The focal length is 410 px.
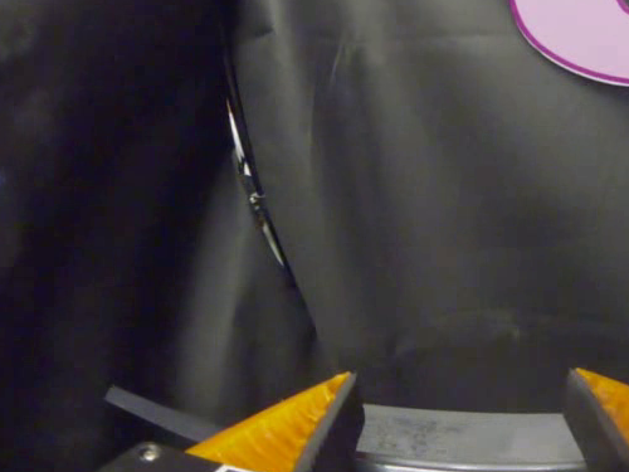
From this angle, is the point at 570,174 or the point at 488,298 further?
the point at 488,298

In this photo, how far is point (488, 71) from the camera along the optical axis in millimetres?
236

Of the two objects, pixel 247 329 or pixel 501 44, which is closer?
pixel 501 44

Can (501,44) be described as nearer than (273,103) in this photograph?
Yes

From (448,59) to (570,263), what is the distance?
200 millimetres

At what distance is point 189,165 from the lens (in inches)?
13.78

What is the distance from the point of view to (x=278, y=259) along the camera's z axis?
0.379m

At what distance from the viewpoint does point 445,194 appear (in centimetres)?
29.4

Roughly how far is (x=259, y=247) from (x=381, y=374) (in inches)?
7.18

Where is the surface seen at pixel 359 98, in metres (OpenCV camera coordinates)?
(0.028, -0.115, 0.288)

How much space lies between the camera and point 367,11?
0.830ft

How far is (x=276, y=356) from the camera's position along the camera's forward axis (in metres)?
0.411

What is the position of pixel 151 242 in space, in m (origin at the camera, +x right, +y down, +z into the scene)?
(-0.145, 0.008, 0.342)

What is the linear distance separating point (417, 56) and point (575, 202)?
0.166m

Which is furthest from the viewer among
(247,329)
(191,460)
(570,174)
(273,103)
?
(247,329)

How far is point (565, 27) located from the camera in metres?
0.192

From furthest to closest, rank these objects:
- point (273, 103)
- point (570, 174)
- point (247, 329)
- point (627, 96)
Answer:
point (247, 329), point (273, 103), point (570, 174), point (627, 96)

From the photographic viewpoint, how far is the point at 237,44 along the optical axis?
1.007ft

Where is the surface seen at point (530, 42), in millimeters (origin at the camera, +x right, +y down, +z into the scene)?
(129, -146, 211)

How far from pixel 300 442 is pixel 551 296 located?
269 mm

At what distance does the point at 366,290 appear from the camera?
0.364 meters

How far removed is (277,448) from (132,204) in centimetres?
27.7

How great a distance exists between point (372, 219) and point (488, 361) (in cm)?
18.2
